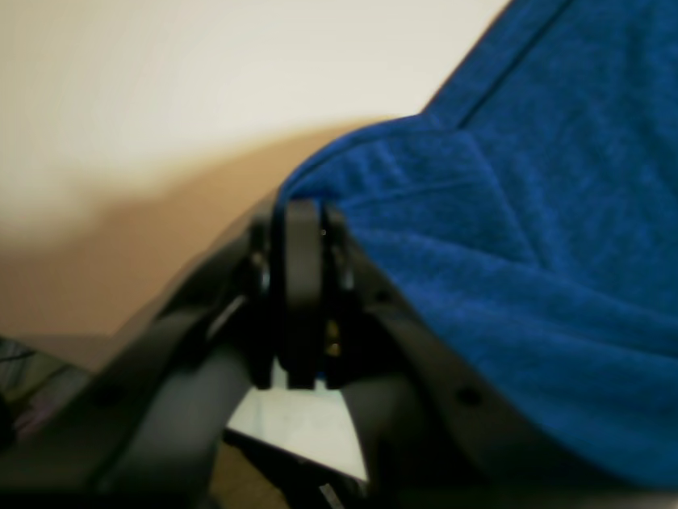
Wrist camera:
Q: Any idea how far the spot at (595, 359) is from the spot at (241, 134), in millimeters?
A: Looks like 146 mm.
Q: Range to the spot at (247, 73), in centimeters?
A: About 15.7 cm.
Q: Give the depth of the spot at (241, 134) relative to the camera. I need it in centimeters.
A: 15.5 cm.
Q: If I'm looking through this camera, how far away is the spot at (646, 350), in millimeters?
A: I'd say 162 mm.
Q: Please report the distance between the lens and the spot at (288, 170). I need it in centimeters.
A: I'd estimate 15.5 cm.
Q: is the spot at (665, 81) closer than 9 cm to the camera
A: no
